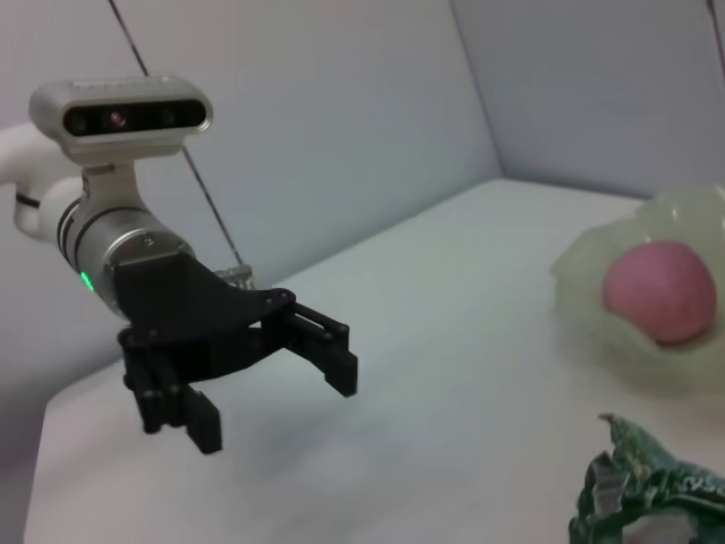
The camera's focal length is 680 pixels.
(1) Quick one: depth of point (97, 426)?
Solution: It's 642 millimetres away.
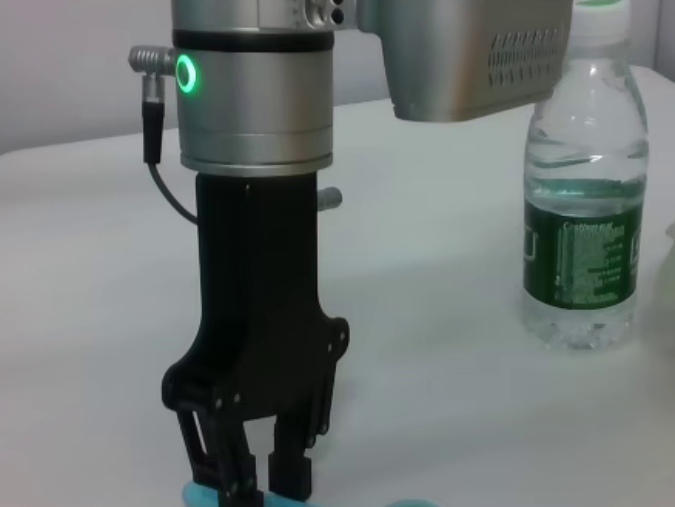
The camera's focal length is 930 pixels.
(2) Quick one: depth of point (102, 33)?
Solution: It's 799 millimetres away.
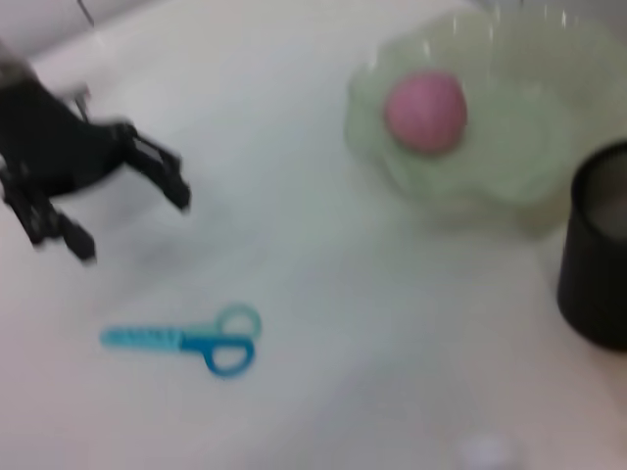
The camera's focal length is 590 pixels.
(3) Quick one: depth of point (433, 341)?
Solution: It's 389 millimetres away.
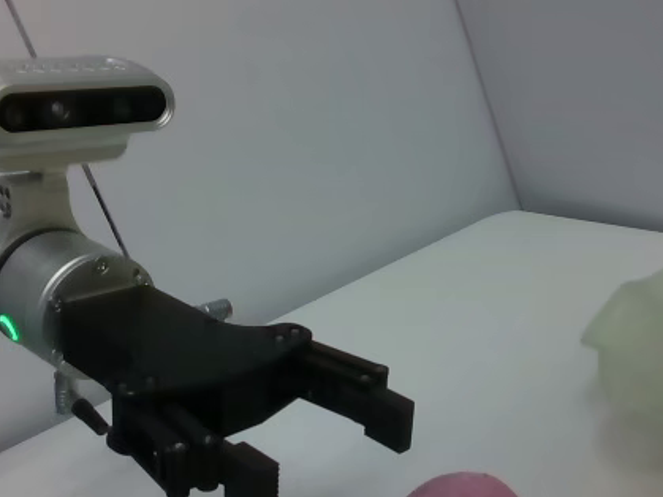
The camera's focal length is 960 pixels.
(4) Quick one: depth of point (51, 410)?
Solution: It's 806 millimetres away.
